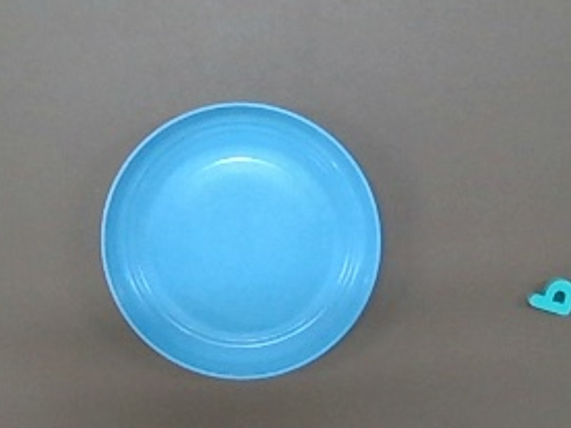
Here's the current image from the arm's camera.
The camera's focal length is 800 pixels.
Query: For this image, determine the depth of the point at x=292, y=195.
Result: 22.9 inches.
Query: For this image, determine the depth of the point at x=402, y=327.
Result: 23.7 inches.
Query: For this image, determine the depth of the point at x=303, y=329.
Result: 23.1 inches.
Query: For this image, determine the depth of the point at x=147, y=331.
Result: 22.5 inches.
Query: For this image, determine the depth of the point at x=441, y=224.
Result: 23.4 inches.
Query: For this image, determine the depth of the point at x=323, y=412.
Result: 23.9 inches.
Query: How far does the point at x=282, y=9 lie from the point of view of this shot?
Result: 22.6 inches.
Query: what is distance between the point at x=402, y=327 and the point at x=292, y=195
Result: 5.1 inches.
